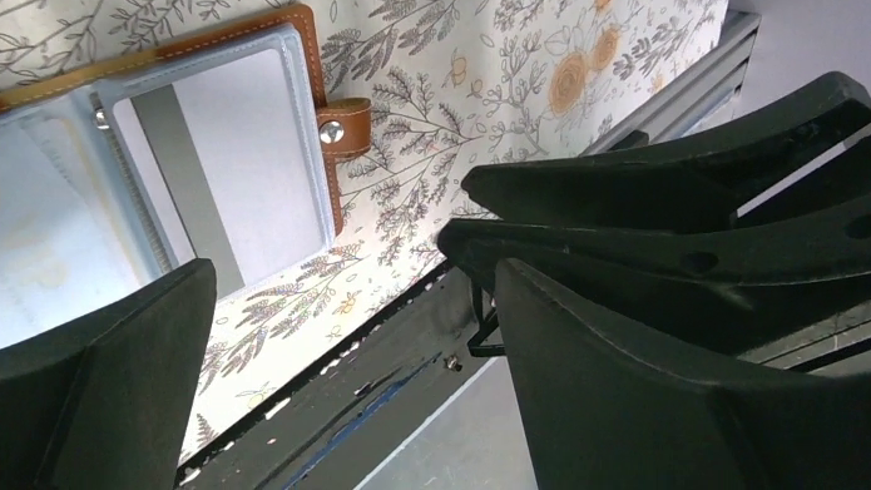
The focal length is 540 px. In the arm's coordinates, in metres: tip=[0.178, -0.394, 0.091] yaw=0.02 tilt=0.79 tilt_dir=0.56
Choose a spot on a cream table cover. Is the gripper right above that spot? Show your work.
Cream table cover: at (519, 4)
Going straight down, the gripper lands at: (240, 181)
Error right in the picture ~ 0.170 m
Error up in the picture ~ 0.043 m
Picture right, in the arm's axes = (cos(yaw), sin(yaw)) = (cos(0.02), sin(0.02)) = (1.000, 0.020)
Picture up, in the arm's axes = (-sin(yaw), cos(yaw)) = (-0.020, 1.000)
Move = error right * picture right + error up * picture up = 0.170 * (1.000, 0.020) + 0.043 * (-0.020, 1.000) = (0.169, 0.046) m
Goal = tip + move = (0.178, -0.394) + (0.169, 0.046) = (0.347, -0.348) m
Distance to move = sqrt(0.169**2 + 0.046**2) = 0.175 m
Lined up (within 0.02 m)? 0.175 >= 0.02, so no
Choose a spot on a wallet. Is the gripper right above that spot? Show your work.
Wallet: at (31, 201)
Going straight down, the gripper lands at: (240, 181)
Error right in the picture ~ -0.063 m
Error up in the picture ~ 0.014 m (measured in the arm's xy plane; from this camera angle, the point appears below the landing spot)
Picture right, in the arm's axes = (cos(yaw), sin(yaw)) = (cos(0.02), sin(0.02)) = (1.000, 0.020)
Picture up, in the arm's axes = (-sin(yaw), cos(yaw)) = (-0.020, 1.000)
Move = error right * picture right + error up * picture up = -0.063 * (1.000, 0.020) + 0.014 * (-0.020, 1.000) = (-0.063, 0.013) m
Goal = tip + move = (0.178, -0.394) + (-0.063, 0.013) = (0.115, -0.381) m
Distance to move = sqrt((-0.063)**2 + 0.013**2) = 0.064 m
Lined up (within 0.02 m)? 0.064 >= 0.02, so no
